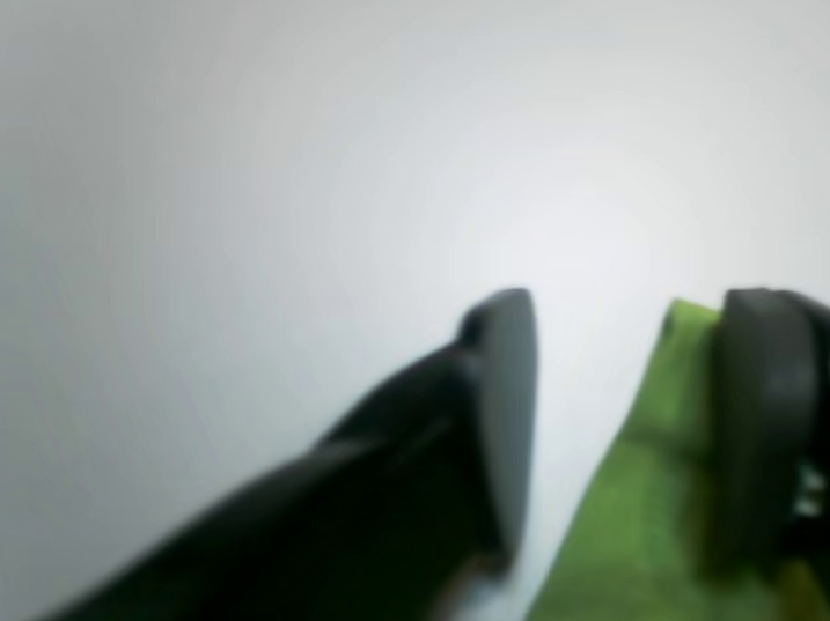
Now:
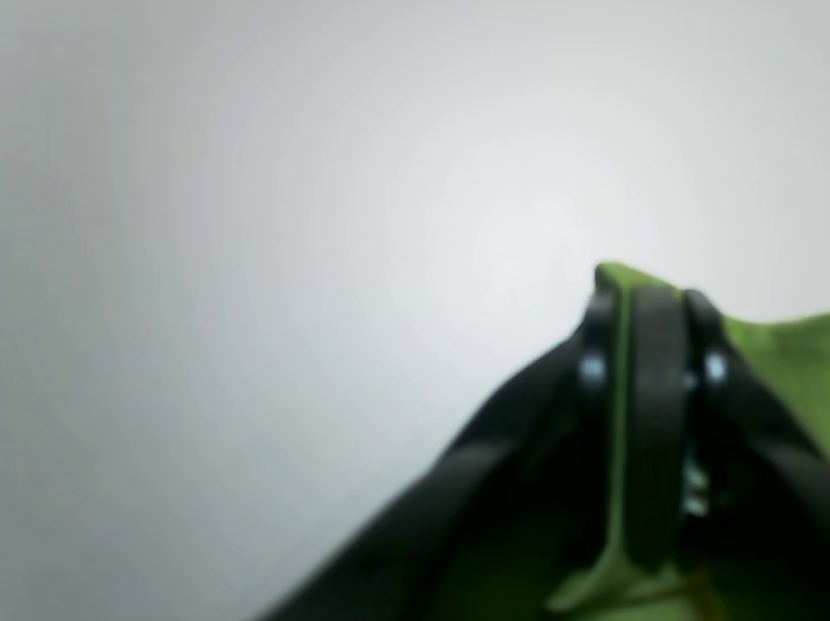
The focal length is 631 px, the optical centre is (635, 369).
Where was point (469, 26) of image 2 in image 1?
[584, 114]
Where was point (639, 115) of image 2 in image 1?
[750, 226]
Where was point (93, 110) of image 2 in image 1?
[195, 168]
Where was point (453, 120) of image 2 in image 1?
[559, 214]
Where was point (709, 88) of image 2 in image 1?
[823, 203]
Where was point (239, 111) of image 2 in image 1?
[343, 184]
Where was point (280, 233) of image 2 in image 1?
[373, 319]
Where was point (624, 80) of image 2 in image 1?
[738, 187]
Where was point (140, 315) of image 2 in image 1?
[222, 394]
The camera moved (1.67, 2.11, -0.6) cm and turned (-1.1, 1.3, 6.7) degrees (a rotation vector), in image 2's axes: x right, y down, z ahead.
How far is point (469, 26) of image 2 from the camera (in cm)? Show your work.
In image 1: (584, 114)
Lens distortion: small
Without the rotation = (584, 114) rotated by (1.1, -1.3, -6.7) degrees = (539, 108)
Shift in y = 108 − 26 = 82 px
Pixels from centre = 108 − 369 = -261 px
Depth = (focal length × move down − pixels from centre × move ahead) ÷ shift = (631 × 2.11 − (-261) × (-0.6)) ÷ 82 = (1331.41 − 156.6) ÷ 82 = 1174.81 ÷ 82 = 14.3 cm
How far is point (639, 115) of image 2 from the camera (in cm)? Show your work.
In image 1: (750, 226)
Lens distortion: small
Without the rotation = (750, 226) rotated by (1.1, -1.3, -6.7) degrees = (718, 202)
Shift in y = 202 − 115 = 87 px
Pixels from centre = 202 − 369 = -167 px
Depth = (focal length × move down − pixels from centre × move ahead) ÷ shift = (631 × 2.11 − (-167) × (-0.6)) ÷ 87 = (1331.41 − 100.2) ÷ 87 = 1231.21 ÷ 87 = 14.2 cm
